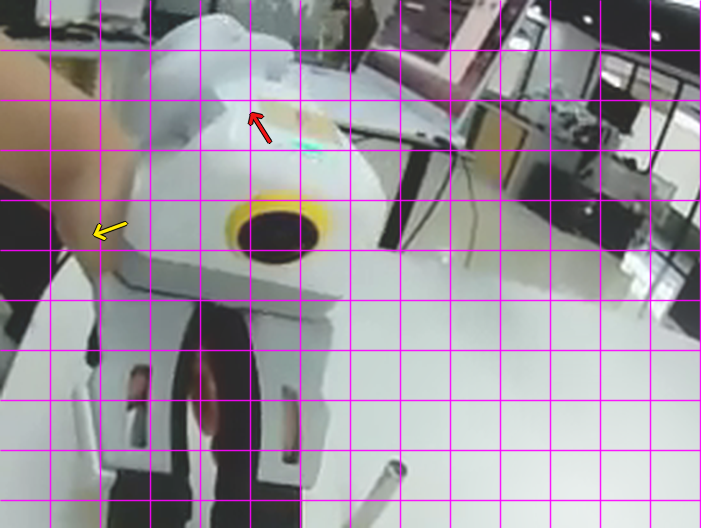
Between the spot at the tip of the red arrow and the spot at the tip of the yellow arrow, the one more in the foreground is the spot at the tip of the red arrow.
